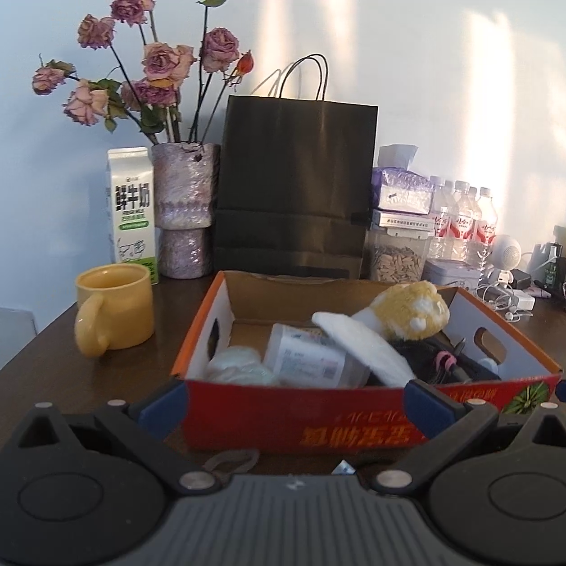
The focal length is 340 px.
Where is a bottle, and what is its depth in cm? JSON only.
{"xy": [312, 361], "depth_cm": 27.1}
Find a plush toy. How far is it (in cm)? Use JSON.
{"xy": [412, 309], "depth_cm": 29.5}
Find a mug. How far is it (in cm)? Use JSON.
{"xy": [117, 308], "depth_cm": 32.8}
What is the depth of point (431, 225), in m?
0.515
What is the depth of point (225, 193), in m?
0.533
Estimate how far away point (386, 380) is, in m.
0.266
